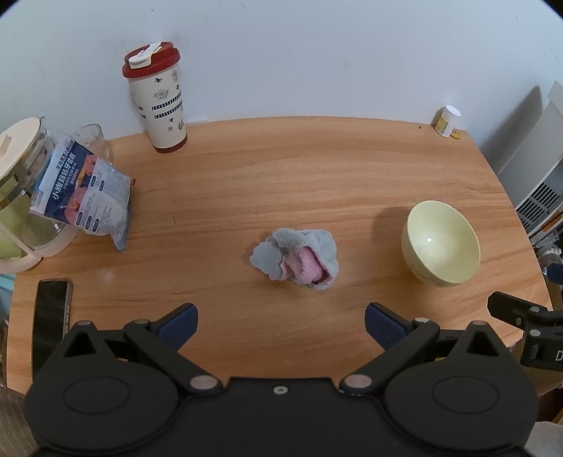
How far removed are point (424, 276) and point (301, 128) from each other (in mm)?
326

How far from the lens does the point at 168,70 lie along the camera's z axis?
11.40 inches

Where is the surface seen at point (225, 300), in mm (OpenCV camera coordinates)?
(-64, 82, 292)

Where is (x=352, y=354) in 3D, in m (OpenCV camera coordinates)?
(0.079, 0.140, 0.265)

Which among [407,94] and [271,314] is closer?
[271,314]

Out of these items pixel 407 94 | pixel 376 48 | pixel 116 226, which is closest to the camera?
pixel 116 226

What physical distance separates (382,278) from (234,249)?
18.9 centimetres

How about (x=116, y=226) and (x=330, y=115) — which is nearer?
(x=116, y=226)

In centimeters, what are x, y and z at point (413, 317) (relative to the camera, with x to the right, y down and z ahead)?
(16.4, 10.9, 28.6)

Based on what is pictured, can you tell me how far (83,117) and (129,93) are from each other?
0.12 metres

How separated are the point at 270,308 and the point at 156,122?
31.7 centimetres

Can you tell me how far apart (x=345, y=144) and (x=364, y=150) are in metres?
0.04

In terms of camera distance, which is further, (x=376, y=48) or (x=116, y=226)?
(x=376, y=48)

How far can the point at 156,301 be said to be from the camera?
0.934 ft

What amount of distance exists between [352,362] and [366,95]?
45.0 centimetres

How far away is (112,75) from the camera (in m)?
0.32

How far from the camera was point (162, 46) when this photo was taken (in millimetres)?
281

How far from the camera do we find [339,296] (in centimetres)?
30.0

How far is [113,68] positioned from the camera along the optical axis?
12.19 inches

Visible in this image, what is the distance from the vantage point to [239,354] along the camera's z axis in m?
0.26

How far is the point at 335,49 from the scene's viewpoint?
356mm

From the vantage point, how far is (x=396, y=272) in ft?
1.04

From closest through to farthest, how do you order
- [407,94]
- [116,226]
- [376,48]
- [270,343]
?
[270,343] → [116,226] → [376,48] → [407,94]
